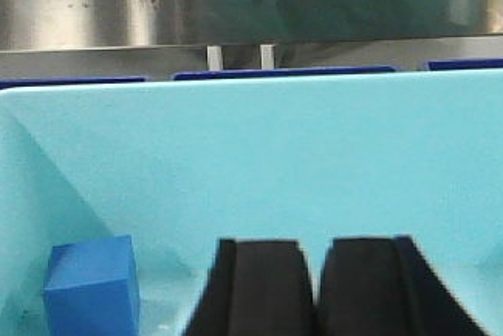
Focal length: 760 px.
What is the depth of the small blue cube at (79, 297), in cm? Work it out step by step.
True size: about 3.7 cm
Opposite edges: (46, 303), (137, 288)
Size in the image = sqrt((137 - 46)^2 + (303 - 288)^2) = 92 px
Distance from the camera = focal length * true size / size in the image = 760 * 3.7 / 92 = 30.6 cm
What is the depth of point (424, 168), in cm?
35.8
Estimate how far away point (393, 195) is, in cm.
36.3
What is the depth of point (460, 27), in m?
0.567
